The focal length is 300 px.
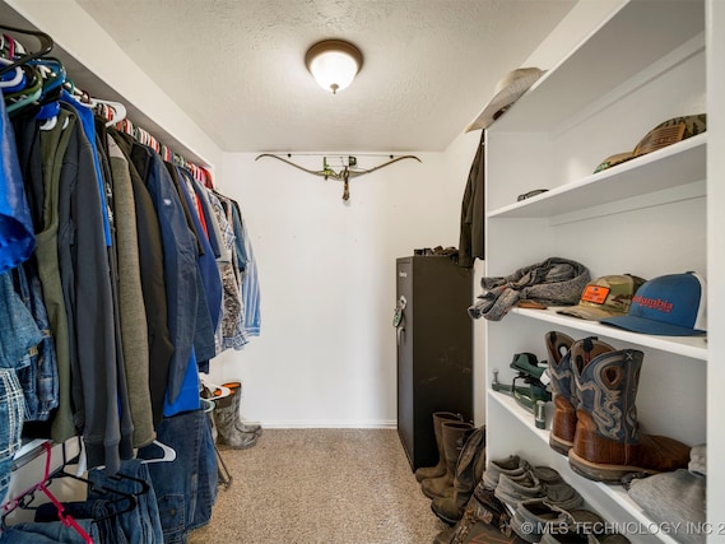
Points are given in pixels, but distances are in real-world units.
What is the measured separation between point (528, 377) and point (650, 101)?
3.15ft

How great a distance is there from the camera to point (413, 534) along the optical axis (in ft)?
4.81

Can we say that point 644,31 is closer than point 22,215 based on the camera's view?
No

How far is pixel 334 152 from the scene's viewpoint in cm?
246

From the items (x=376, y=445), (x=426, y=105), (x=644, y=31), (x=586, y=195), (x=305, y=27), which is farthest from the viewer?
(x=376, y=445)

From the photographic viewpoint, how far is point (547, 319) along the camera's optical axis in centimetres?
91

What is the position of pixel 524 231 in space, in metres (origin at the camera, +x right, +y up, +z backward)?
(0.65, 0.17, -1.26)

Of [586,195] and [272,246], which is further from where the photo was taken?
[272,246]

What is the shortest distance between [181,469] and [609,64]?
6.10 ft

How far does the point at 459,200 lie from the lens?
7.29 feet

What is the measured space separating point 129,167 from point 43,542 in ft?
3.29

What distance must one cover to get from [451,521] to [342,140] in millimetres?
2421

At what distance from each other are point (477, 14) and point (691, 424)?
59.1 inches

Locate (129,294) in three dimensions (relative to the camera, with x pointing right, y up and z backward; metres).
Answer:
(-0.62, -0.06, -0.76)

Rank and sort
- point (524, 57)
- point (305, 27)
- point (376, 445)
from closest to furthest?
point (305, 27) < point (524, 57) < point (376, 445)

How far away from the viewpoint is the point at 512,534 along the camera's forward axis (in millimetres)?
1058

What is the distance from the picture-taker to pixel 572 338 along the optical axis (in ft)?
3.61

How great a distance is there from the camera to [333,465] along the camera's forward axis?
1.95m

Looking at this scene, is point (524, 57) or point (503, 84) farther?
point (524, 57)

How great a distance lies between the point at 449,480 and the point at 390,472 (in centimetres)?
40

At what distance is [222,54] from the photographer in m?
1.34

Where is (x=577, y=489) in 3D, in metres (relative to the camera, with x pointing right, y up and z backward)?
(0.78, -0.79, -1.13)

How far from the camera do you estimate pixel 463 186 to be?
2.15 m
